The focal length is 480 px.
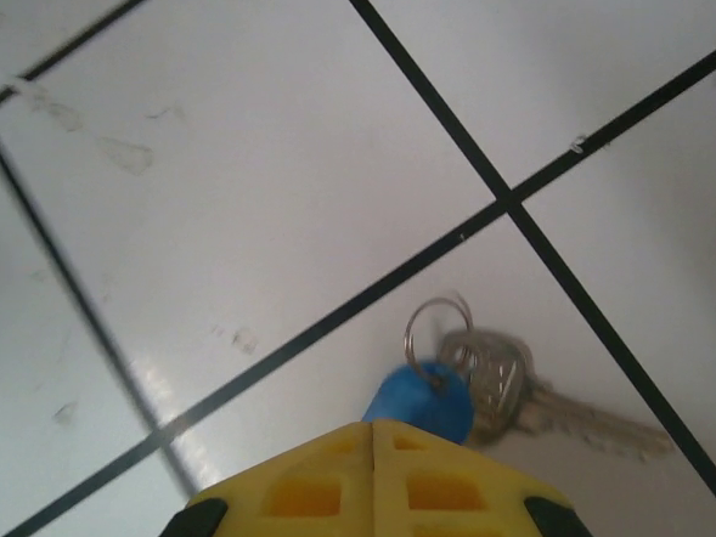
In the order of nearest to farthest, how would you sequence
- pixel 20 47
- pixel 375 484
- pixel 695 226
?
pixel 375 484
pixel 695 226
pixel 20 47

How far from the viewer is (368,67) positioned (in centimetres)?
11.8

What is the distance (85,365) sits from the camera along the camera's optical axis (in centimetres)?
11.9

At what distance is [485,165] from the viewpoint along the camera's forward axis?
4.44 inches

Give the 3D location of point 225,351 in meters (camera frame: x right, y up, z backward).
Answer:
(-0.032, -0.020, -0.116)

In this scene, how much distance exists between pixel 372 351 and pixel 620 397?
0.056 meters

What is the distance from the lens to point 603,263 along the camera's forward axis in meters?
0.108

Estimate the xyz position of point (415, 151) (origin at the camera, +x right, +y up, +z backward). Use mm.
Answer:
(14, 28, -115)

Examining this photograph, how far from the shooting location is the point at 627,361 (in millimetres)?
105

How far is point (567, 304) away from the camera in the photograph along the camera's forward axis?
0.108 metres

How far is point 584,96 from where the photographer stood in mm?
112

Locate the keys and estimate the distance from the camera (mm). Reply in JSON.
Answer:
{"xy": [484, 389], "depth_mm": 108}

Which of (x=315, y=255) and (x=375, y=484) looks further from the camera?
(x=315, y=255)

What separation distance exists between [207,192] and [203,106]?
2.3 centimetres

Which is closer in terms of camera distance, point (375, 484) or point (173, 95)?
point (375, 484)

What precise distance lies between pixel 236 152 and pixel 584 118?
0.084 meters

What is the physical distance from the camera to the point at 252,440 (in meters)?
0.113

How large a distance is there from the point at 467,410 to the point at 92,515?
0.306 feet
